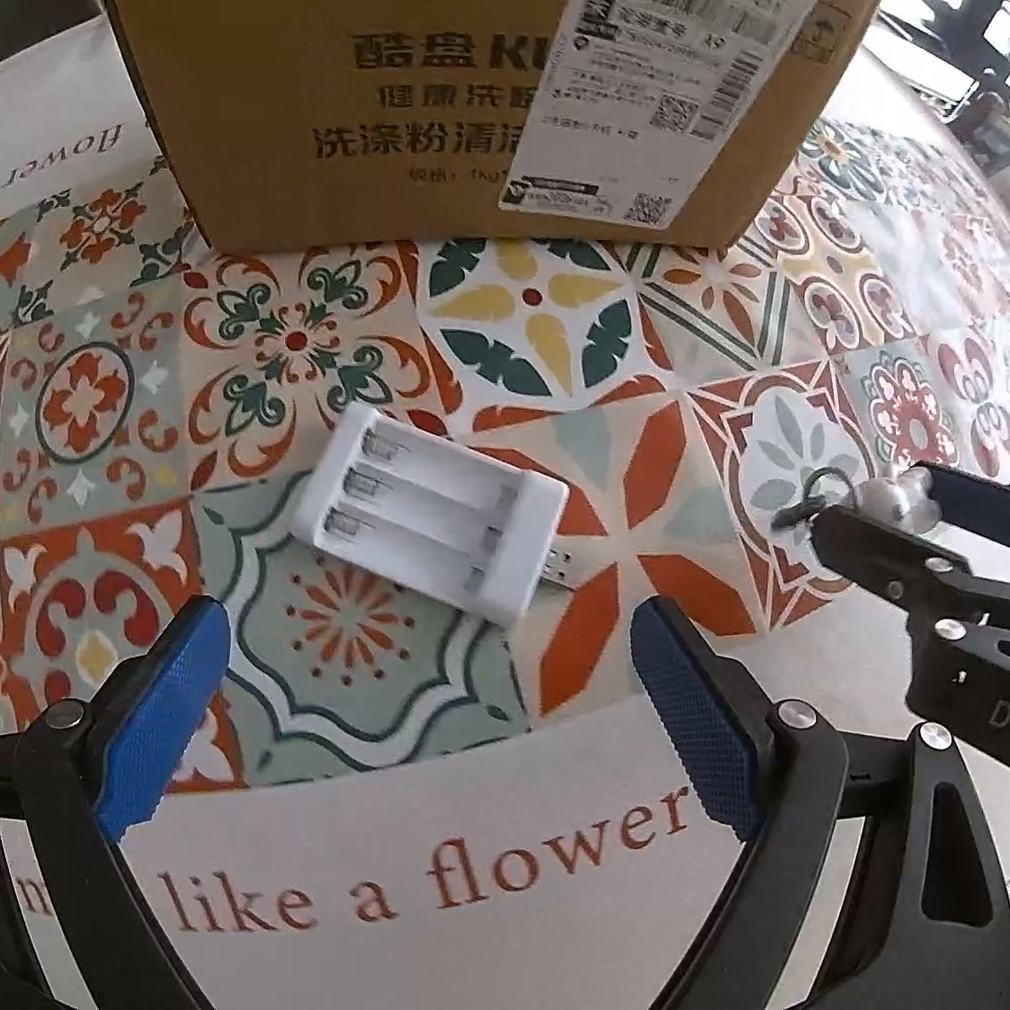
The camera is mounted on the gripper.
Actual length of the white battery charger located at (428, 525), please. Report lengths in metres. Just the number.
0.076
